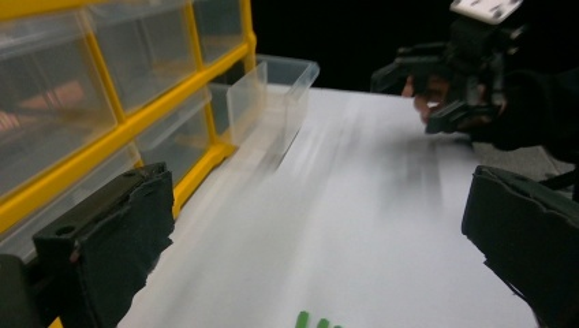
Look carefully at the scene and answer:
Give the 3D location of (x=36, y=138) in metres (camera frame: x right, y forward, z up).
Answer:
(-0.151, 0.175, 0.015)

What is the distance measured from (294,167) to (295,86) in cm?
10.4

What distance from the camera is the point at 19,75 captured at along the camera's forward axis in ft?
0.534

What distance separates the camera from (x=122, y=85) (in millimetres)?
230

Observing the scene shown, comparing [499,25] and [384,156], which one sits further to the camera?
[384,156]

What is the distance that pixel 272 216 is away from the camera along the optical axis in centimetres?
31.6

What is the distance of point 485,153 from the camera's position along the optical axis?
1449mm

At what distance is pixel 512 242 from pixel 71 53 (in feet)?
0.799

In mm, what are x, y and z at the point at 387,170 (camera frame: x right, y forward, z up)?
(125, 380, -7)

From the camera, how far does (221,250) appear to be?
28.0 cm

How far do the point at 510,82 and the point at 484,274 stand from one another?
27.5 centimetres

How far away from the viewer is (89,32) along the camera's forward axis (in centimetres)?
18.8

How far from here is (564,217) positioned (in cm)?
6.2

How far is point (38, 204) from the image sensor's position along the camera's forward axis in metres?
0.174

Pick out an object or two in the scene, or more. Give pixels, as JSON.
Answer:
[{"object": "pegs", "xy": [302, 320]}]

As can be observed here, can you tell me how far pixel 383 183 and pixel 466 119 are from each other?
4.46 inches

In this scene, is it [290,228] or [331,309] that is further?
[290,228]

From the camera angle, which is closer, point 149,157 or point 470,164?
point 149,157
